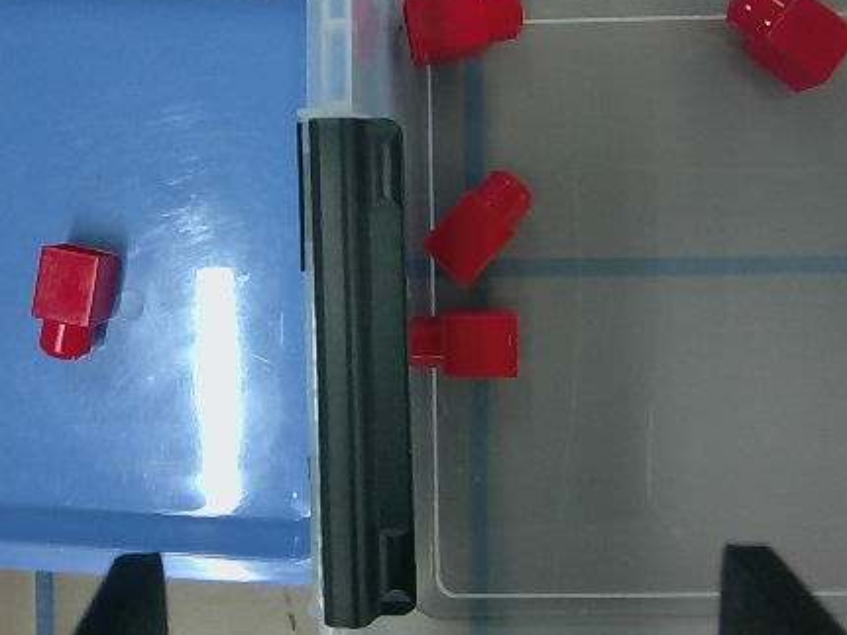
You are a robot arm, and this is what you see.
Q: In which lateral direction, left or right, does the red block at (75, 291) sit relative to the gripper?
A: Going by the photo, left.
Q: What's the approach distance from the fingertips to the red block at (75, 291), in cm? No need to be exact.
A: 30 centimetres more.
